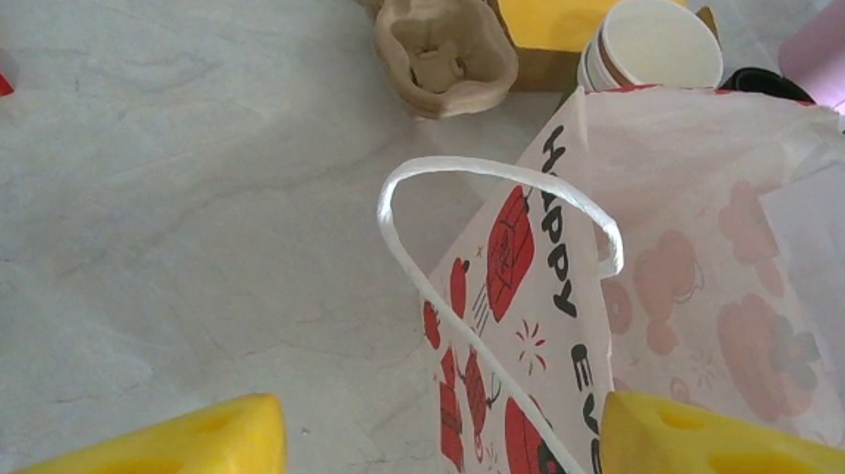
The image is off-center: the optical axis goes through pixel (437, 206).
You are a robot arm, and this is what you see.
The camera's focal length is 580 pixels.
Q: Relative to the gripper's fingertips, what are the x, y and z of the brown cup carrier? Camera axes x right, y up, z backward; units mm.
A: (8, 165, -407)
